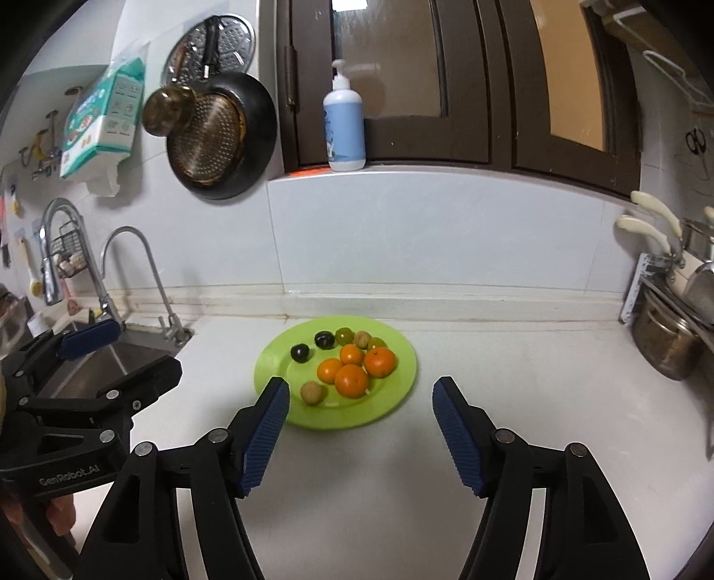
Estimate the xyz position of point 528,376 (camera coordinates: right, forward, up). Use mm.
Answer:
(237, 328, -100)

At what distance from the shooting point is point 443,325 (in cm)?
44.9

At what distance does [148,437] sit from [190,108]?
48.1cm

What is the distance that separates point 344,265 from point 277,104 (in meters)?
0.314

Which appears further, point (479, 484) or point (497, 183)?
point (497, 183)

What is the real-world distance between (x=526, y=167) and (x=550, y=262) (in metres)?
0.172

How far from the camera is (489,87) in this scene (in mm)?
314

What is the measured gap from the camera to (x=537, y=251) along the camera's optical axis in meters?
0.388

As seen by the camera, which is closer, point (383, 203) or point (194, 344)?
point (383, 203)

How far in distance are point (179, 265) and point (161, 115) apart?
327 mm

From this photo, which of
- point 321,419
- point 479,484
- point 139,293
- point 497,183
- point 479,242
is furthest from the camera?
point 139,293

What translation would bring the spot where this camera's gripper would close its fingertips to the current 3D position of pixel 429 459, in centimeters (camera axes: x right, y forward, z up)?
(7.0, 11.8, -12.2)

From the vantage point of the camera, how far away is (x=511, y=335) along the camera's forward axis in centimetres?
41.0

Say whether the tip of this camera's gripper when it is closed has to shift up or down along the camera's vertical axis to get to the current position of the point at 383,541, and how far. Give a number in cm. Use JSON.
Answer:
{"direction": "down", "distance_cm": 16.8}

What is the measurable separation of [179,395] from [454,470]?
378 mm

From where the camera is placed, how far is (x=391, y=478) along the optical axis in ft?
0.762

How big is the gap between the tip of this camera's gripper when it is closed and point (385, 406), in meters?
0.184

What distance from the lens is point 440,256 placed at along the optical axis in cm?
42.1

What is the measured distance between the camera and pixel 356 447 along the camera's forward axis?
26.6cm

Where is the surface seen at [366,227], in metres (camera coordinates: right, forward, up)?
(0.009, 0.413, 0.121)

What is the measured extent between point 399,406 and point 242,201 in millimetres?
398

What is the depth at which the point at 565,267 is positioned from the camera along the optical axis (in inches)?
15.36

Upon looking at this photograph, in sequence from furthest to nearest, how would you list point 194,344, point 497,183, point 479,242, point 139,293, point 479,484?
point 139,293 → point 194,344 → point 479,242 → point 497,183 → point 479,484

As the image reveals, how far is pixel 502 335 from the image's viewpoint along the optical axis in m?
0.414

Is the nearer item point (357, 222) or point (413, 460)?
point (413, 460)

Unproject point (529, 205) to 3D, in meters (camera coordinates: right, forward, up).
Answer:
(0.266, 0.352, 0.158)

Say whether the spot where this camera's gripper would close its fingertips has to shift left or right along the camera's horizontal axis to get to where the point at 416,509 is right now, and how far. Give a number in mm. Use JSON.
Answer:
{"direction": "right", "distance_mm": 50}
